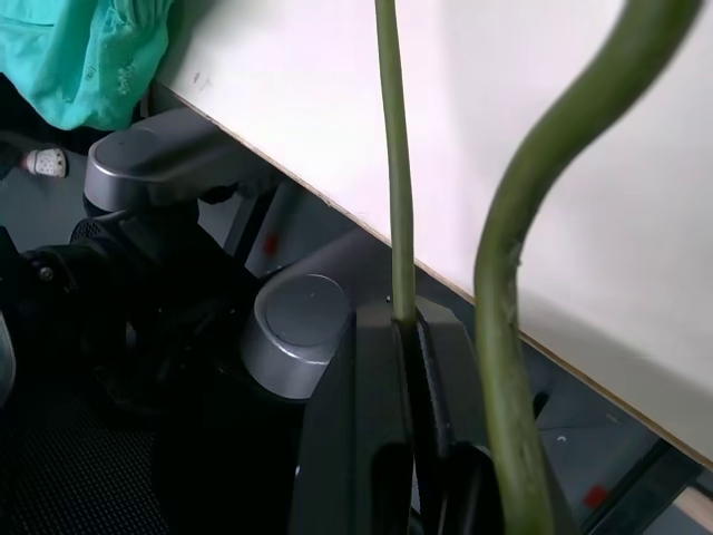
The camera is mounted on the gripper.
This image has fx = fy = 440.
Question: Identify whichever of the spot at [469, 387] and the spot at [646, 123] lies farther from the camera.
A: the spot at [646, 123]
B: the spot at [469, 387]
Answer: A

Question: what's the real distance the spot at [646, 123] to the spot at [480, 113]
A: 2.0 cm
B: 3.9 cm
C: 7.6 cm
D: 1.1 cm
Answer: B

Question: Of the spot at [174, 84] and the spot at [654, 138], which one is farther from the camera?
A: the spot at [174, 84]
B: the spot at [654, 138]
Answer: A

